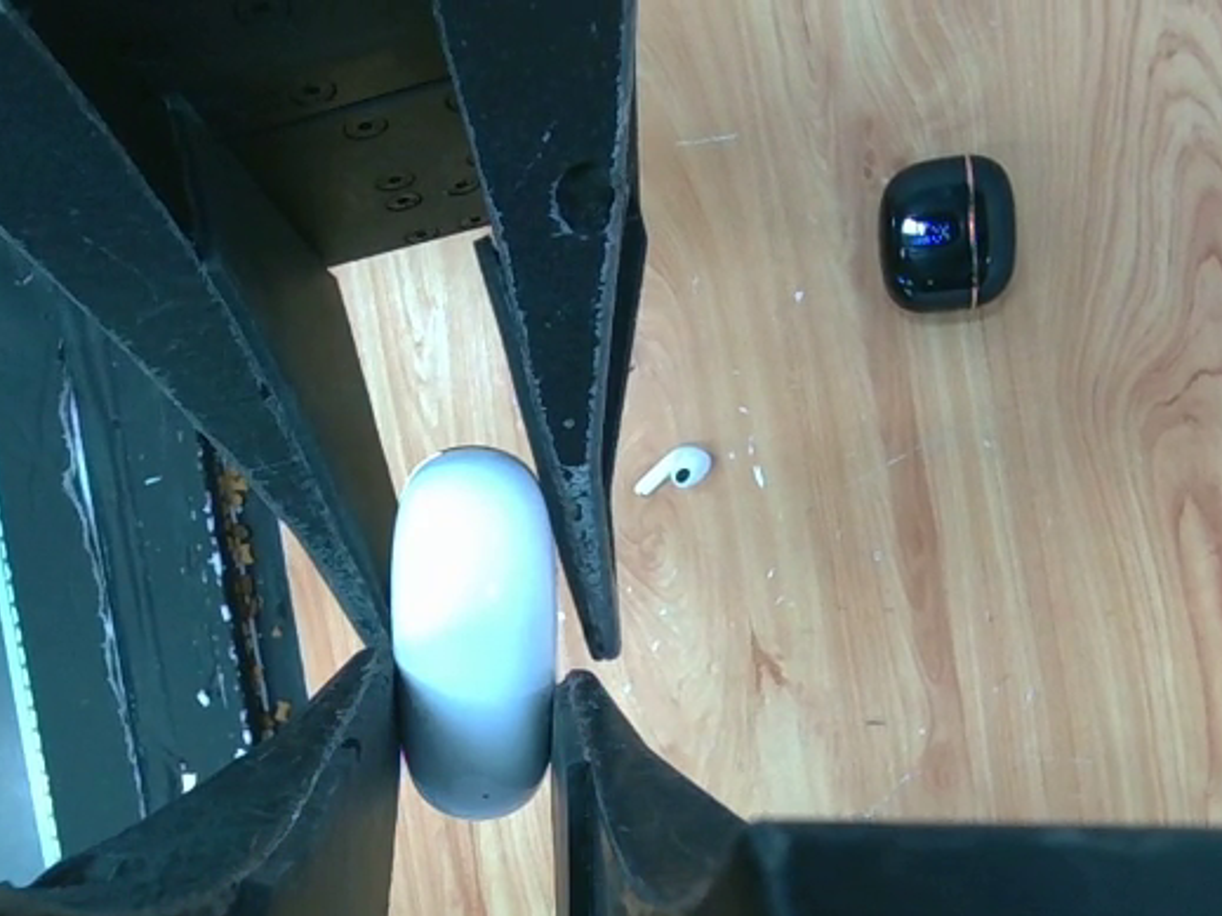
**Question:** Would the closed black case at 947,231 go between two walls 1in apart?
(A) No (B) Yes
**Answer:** A

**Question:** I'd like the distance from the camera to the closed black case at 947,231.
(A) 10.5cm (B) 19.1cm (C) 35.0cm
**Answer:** C

